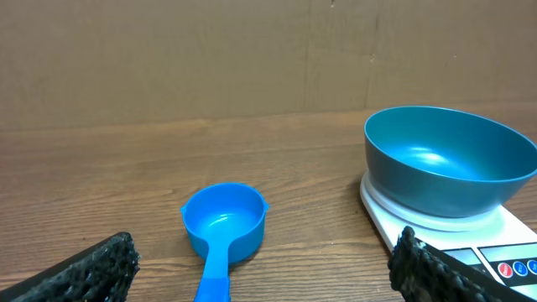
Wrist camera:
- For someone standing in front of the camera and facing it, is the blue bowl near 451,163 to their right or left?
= left
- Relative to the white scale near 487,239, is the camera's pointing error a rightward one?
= no
